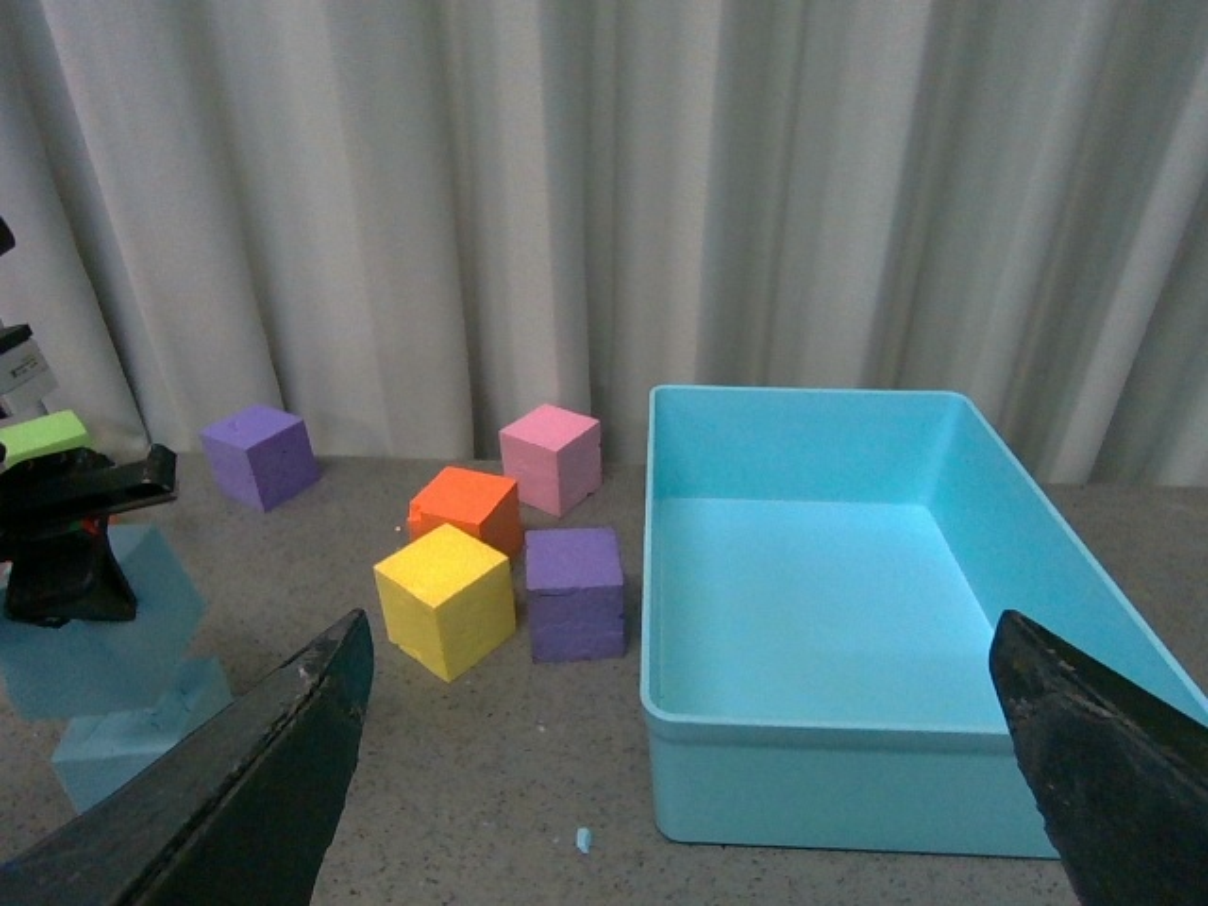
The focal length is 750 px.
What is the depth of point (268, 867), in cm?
7.5
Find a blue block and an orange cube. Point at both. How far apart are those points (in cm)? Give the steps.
Blue block: pixel (82, 669), depth ≈ 31.9 cm
Orange cube: pixel (476, 501), depth ≈ 52.4 cm
Offset in the image plane ≈ 14.9 cm
Depth offset = 52.4 - 31.9 = 20.5 cm
Total distance = √(offset in the image plane² + depth offset²) = √(14.9² + 20.5²) = 25.3 cm
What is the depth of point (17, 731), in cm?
43.3
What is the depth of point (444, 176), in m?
0.607
